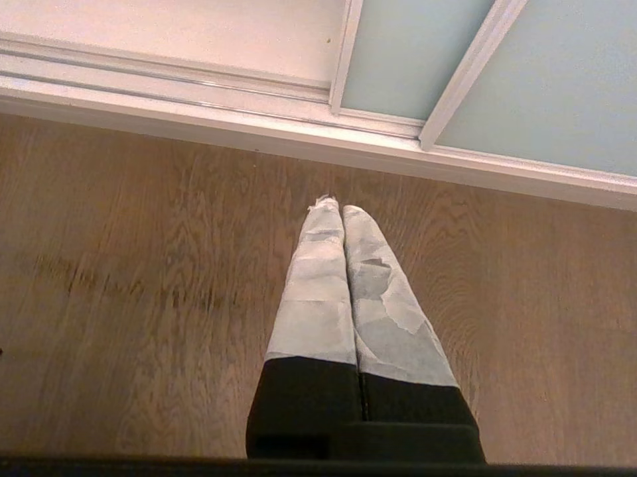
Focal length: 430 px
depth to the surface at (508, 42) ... 505 mm
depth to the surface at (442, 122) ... 662 mm
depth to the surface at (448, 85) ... 641 mm
